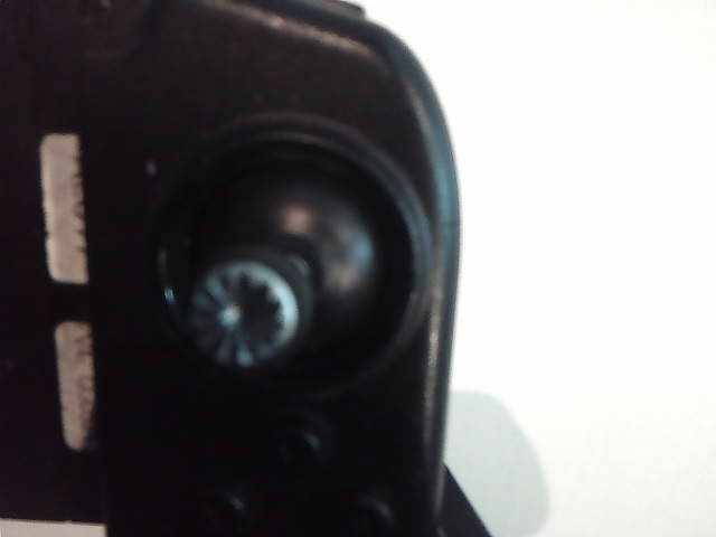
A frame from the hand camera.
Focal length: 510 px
ok so the spot at (x=638, y=55) and the spot at (x=659, y=448), which one is further away from the camera in this shot
Answer in a sentence.

As for the spot at (x=638, y=55) and the spot at (x=659, y=448), the farther away is the spot at (x=659, y=448).

Report the depth value at the spot at (x=162, y=324). Answer in a sentence.

The depth of the spot at (x=162, y=324) is 6.4 centimeters.

Tell me how far into the scene the spot at (x=489, y=49) sits, measured from the camera. Answer in a sentence.

Looking through the camera, the spot at (x=489, y=49) is about 8.4 centimeters away.

